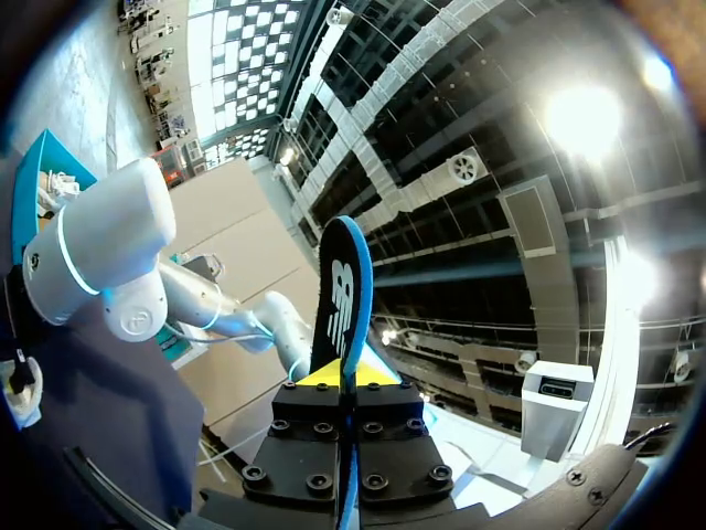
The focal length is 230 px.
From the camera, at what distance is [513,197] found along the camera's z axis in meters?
3.422

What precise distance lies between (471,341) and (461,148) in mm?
5046

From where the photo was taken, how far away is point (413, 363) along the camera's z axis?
7921 millimetres

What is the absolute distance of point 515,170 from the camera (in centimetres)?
331.3

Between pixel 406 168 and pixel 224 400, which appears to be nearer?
pixel 224 400

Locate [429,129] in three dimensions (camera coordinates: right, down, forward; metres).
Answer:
(1.702, -3.045, 4.176)

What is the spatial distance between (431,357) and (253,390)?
6.980 m

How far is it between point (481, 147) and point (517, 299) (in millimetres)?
3387

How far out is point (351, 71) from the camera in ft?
13.946

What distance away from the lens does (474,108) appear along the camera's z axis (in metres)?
3.185

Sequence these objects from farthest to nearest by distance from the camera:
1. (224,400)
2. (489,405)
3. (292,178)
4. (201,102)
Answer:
(292,178), (489,405), (201,102), (224,400)

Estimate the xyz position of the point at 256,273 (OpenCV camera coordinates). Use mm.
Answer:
(-885, 24, 2064)

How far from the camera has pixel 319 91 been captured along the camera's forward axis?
5088mm

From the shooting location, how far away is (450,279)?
17.686ft

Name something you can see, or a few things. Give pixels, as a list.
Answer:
- insole (337, 299)

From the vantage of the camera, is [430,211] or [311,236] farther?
[311,236]

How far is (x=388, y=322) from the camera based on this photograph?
26.980ft

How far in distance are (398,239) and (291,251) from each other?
4.851 metres
